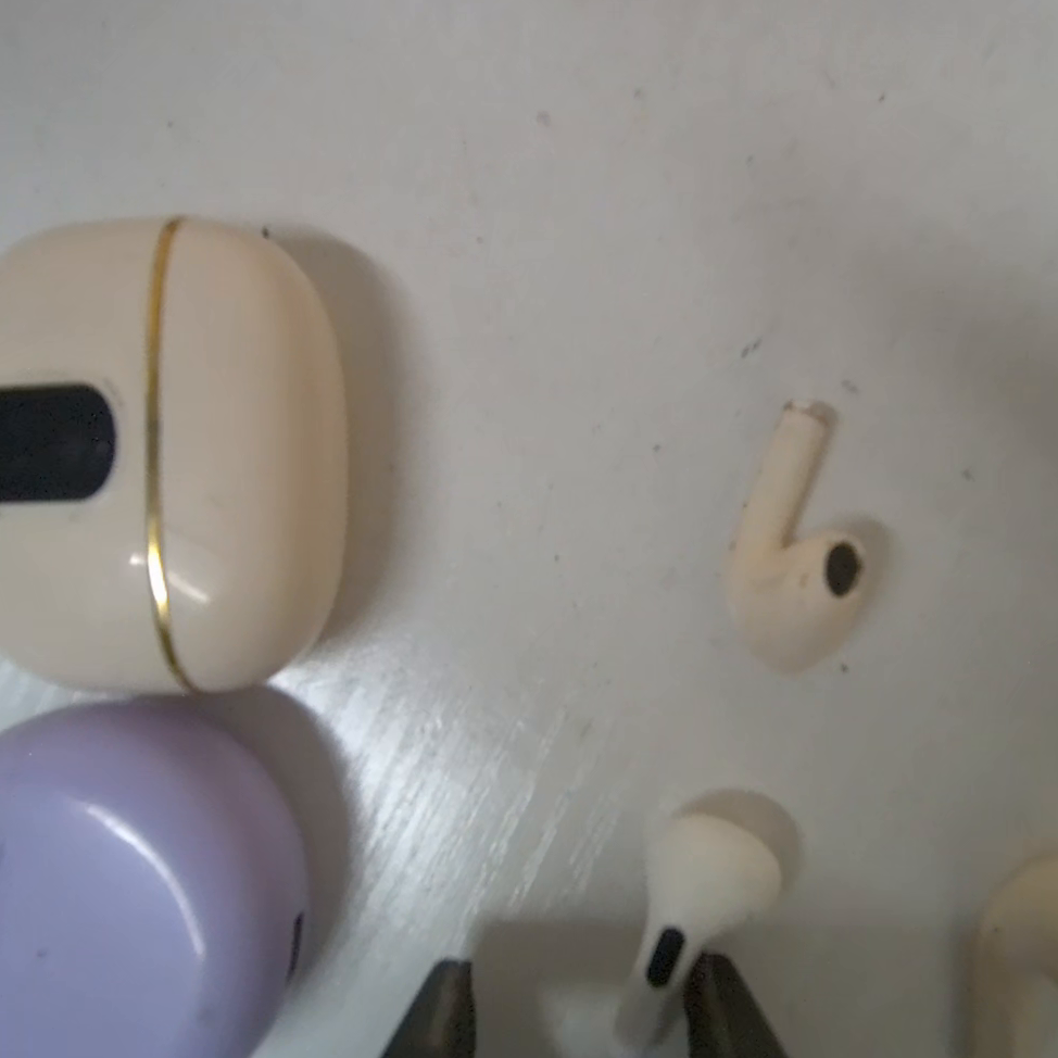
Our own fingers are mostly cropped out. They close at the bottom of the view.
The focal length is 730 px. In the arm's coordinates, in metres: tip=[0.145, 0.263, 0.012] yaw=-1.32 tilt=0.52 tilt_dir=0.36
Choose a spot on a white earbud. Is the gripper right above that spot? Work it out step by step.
White earbud: pixel (696, 889)
Spot straight below the gripper: (574, 985)
Gap right in the image ~ 0.016 m
Gap up in the image ~ 0.013 m
Image right, in the arm's axes = (cos(yaw), sin(yaw)) = (cos(-1.32), sin(-1.32)) = (0.248, -0.969)
Image up, in the arm's axes = (-sin(yaw), cos(yaw)) = (0.969, 0.248)
Move = gap right * image right + gap up * image up = 0.016 * (0.248, -0.969) + 0.013 * (0.969, 0.248) = (0.017, -0.012) m
Goal = tip + move = (0.145, 0.263) + (0.017, -0.012) = (0.162, 0.251) m
Length of the move = sqrt(0.017**2 + (-0.012)**2) = 0.021 m
Lined up (within 0.02 m)? 0.021 >= 0.02, so no
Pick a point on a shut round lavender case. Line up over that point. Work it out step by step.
Shut round lavender case: pixel (99, 943)
Spot straight below the gripper: (574, 985)
Gap right in the image ~ -0.053 m
Gap up in the image ~ 0.011 m
Image right, in the arm's axes = (cos(yaw), sin(yaw)) = (cos(-1.32), sin(-1.32)) = (0.248, -0.969)
Image up, in the arm's axes = (-sin(yaw), cos(yaw)) = (0.969, 0.248)
Move = gap right * image right + gap up * image up = -0.053 * (0.248, -0.969) + 0.011 * (0.969, 0.248) = (-0.002, 0.054) m
Goal = tip + move = (0.145, 0.263) + (-0.002, 0.054) = (0.143, 0.317) m
Length of the move = sqrt((-0.002)**2 + 0.054**2) = 0.054 m
Already lined up (within 0.02 m)? 0.054 >= 0.02, so no
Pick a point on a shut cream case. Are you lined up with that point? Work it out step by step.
Shut cream case: pixel (142, 460)
Spot straight below the gripper: (574, 985)
Gap right in the image ~ -0.046 m
Gap up in the image ~ 0.062 m
Image right, in the arm's axes = (cos(yaw), sin(yaw)) = (cos(-1.32), sin(-1.32)) = (0.248, -0.969)
Image up, in the arm's axes = (-sin(yaw), cos(yaw)) = (0.969, 0.248)
Move = gap right * image right + gap up * image up = -0.046 * (0.248, -0.969) + 0.062 * (0.969, 0.248) = (0.049, 0.060) m
Goal = tip + move = (0.145, 0.263) + (0.049, 0.060) = (0.194, 0.323) m
Length of the move = sqrt(0.049**2 + 0.060**2) = 0.077 m
Lined up (within 0.02 m)? 0.077 >= 0.02, so no
